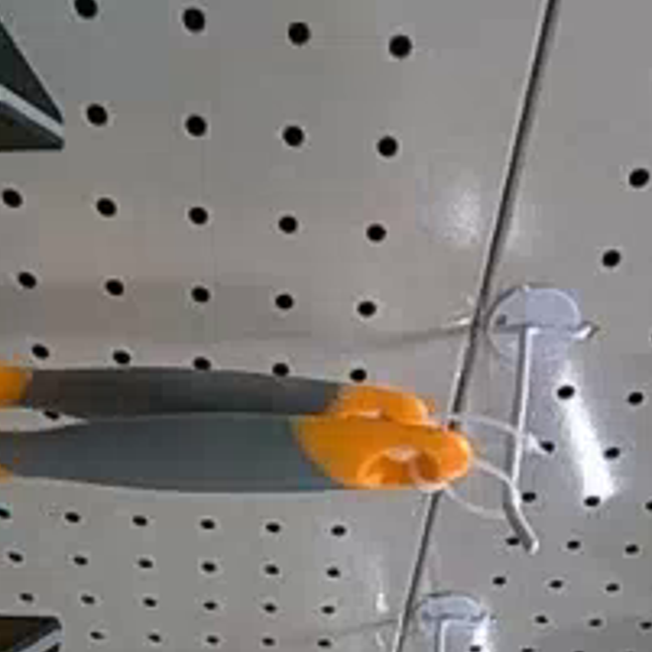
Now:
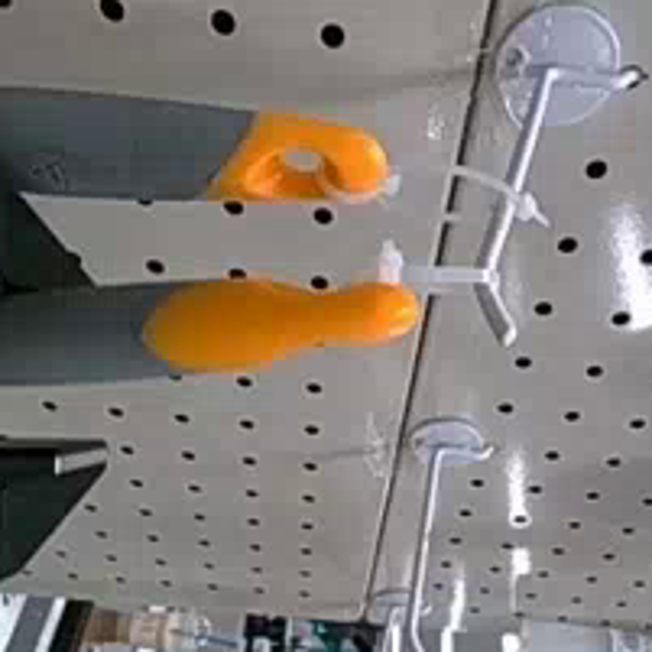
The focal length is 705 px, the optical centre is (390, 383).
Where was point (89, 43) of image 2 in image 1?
[179, 322]
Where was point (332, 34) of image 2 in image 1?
[367, 308]
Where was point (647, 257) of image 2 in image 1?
[608, 454]
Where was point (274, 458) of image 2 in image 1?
[291, 638]
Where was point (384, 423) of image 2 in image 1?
[393, 599]
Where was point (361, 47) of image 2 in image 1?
[388, 316]
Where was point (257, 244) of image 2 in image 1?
hidden
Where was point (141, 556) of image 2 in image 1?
out of view
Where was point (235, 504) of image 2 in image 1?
out of view
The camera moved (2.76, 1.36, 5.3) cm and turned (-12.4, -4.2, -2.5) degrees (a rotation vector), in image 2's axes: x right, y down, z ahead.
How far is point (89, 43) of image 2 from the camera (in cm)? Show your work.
Same point in image 1: (179, 322)
Lens distortion: small
With the camera's turn undone = (179, 322) rotated by (12.4, 4.2, 2.5) degrees = (233, 157)
Parallax in x = 233 − 89 = 144 px
Pixels from centre = 233 − 390 = -157 px
Depth = (focal length × move right − pixels from centre × move ahead) / parallax = (705 × 2.76 − (-157) × 5.3) / 144 = (1945.8 − (-832.1)) / 144 = 2777.9 / 144 = 19.3 cm
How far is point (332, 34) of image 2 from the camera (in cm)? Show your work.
Same point in image 1: (367, 308)
Lens distortion: small
With the camera's turn undone = (367, 308) rotated by (12.4, 4.2, 2.5) degrees = (426, 148)
Parallax in y = 148 − 34 = 114 px
Pixels from centre = 148 − 383 = -235 px
Depth = (focal length × move down − pixels from centre × move ahead) / parallax = (705 × 1.36 − (-235) × 5.3) / 114 = (958.8 − (-1245.5)) / 114 = 2204.3 / 114 = 19.3 cm
